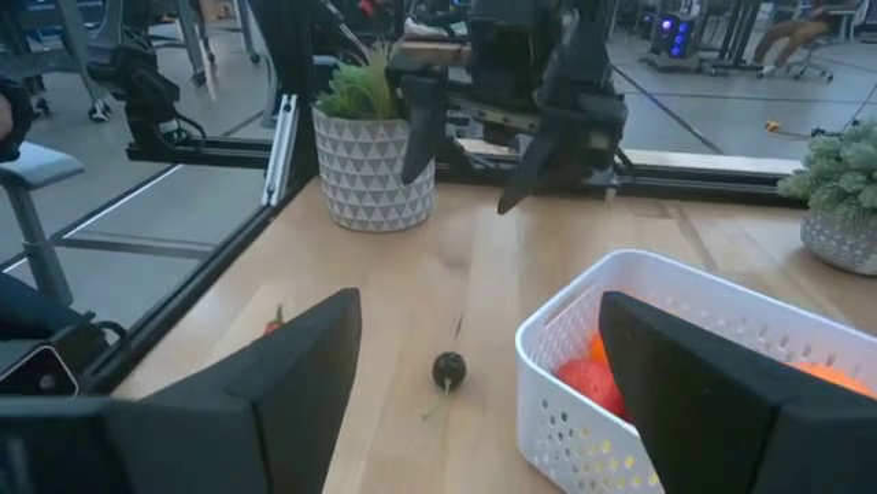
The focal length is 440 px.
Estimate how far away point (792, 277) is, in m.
0.439
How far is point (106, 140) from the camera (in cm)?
349.3
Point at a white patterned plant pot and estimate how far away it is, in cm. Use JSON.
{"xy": [376, 205], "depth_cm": 47.8}
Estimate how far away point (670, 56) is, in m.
4.985
